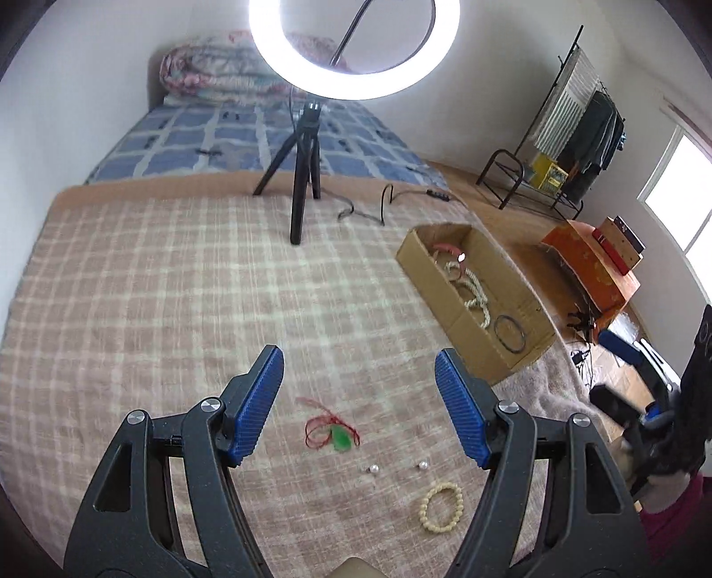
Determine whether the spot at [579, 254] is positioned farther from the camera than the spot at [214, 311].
yes
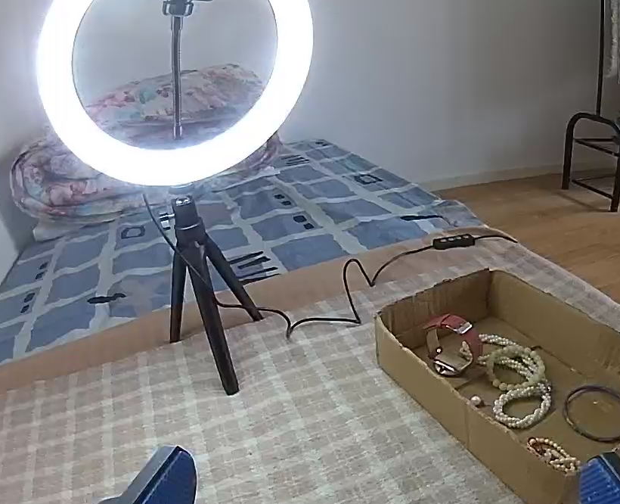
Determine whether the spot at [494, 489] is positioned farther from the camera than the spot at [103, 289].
no
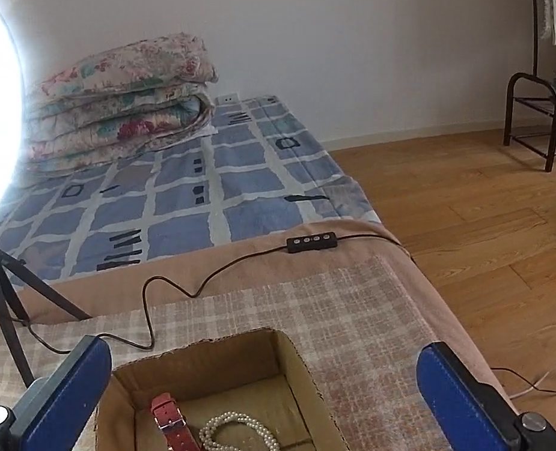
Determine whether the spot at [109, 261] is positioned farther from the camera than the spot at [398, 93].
no
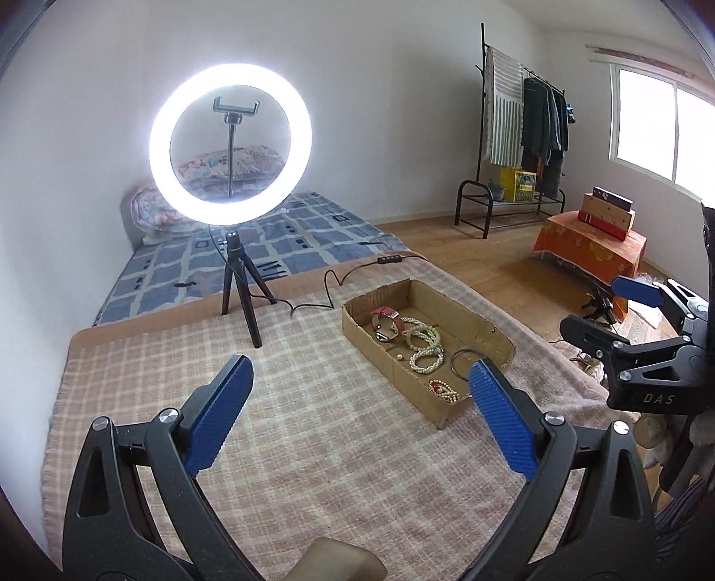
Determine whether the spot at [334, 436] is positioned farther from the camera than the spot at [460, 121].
no
